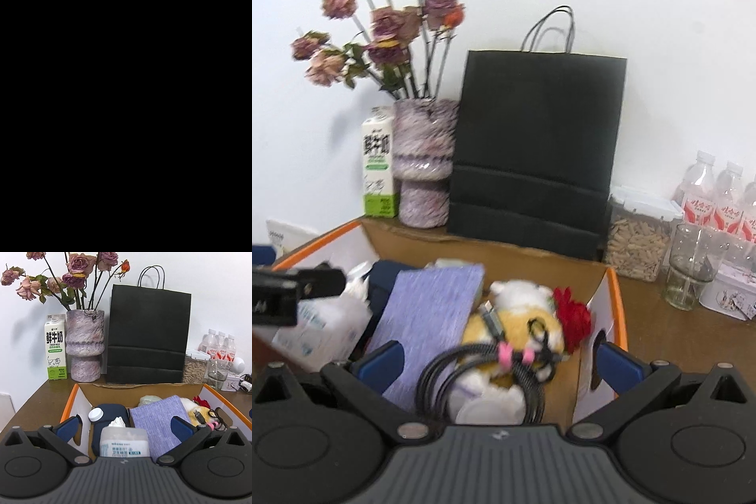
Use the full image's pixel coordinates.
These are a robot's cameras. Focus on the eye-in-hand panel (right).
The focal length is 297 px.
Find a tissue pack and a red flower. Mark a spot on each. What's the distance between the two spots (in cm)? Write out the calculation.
Tissue pack: at (318, 329), depth ≈ 20.1 cm
Red flower: at (574, 315), depth ≈ 27.1 cm
Offset in the image plane ≈ 21.5 cm
Depth offset = 27.1 - 20.1 = 7.0 cm
Total distance = √(offset in the image plane² + depth offset²) = √(21.5² + 7.0²) = 22.6 cm
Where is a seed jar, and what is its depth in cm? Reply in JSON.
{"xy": [641, 233], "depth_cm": 40.5}
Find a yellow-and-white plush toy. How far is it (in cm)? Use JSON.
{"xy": [521, 305], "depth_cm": 25.9}
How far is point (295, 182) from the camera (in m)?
0.794
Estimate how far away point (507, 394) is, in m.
0.210
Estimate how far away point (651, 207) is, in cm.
37.7
